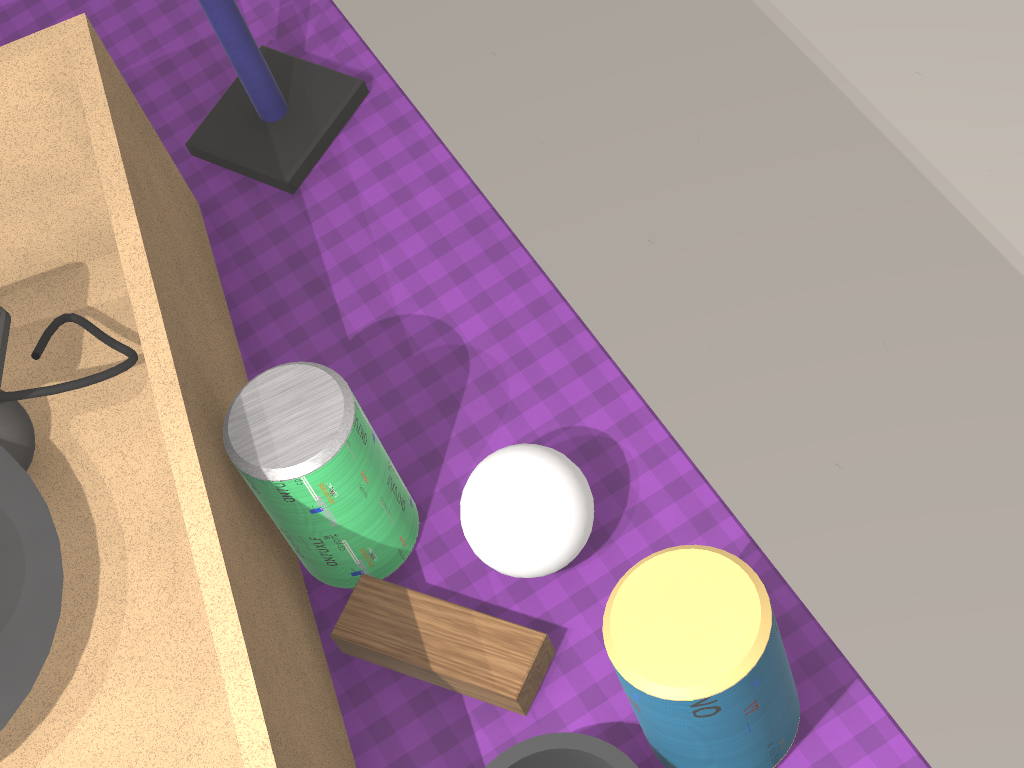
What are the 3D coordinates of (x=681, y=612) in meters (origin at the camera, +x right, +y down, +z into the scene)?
(0.073, 0.099, 0.899)

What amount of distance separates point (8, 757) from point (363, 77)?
0.457 meters

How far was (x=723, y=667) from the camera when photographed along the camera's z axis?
0.881m

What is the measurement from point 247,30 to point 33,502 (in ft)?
0.980

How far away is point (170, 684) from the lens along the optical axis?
1.065m

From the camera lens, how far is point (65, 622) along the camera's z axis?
1.100 metres

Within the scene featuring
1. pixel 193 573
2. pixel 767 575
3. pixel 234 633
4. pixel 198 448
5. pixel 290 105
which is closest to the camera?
pixel 234 633

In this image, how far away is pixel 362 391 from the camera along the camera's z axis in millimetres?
1138

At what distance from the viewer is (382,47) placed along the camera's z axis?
2.203m

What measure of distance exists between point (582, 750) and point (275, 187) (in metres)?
0.436

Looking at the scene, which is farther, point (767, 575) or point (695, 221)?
point (695, 221)

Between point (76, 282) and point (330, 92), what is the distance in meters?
0.188

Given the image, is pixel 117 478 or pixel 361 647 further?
pixel 117 478

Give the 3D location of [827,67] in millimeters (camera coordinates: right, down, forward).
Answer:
(310, -311, 2047)

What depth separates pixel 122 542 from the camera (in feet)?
3.670

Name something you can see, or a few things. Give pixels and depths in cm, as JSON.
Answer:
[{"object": "can", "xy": [321, 473], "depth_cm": 97.8}]

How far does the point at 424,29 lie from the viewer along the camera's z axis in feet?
7.225

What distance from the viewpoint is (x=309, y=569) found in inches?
42.10
